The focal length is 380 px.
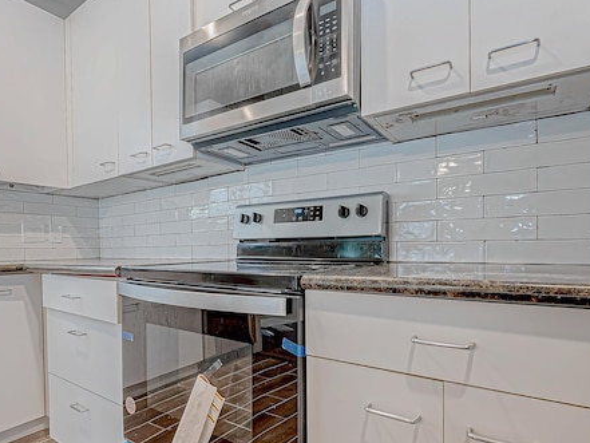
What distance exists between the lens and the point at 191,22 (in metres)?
1.64

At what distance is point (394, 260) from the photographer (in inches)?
56.2

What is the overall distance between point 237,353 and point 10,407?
5.16ft

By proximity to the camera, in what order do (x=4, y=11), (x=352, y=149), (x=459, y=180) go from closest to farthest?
(x=459, y=180)
(x=352, y=149)
(x=4, y=11)

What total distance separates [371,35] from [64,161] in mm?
1977

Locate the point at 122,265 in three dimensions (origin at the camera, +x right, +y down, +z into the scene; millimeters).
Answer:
(-660, 170, 1491)

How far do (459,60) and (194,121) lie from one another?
1013 mm

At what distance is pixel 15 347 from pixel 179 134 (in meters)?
1.37

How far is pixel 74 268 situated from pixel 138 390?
608mm

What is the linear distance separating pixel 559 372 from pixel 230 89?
1321 mm

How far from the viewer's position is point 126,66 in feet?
6.36

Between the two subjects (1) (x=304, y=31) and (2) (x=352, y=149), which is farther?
(2) (x=352, y=149)

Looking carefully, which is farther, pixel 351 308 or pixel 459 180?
pixel 459 180

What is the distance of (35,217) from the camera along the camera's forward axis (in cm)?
248

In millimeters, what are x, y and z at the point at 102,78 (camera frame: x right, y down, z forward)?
(-1023, -761, 2084)

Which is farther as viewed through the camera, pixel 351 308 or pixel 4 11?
pixel 4 11

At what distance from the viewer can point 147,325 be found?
4.46 ft

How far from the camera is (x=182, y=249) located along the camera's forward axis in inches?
85.6

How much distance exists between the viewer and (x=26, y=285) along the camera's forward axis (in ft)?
6.54

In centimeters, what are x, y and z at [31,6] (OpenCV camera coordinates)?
(-147, -121, 221)

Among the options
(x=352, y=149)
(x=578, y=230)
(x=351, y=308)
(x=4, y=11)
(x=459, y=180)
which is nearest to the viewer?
(x=351, y=308)

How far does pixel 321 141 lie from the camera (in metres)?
1.51

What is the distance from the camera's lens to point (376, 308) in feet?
2.81
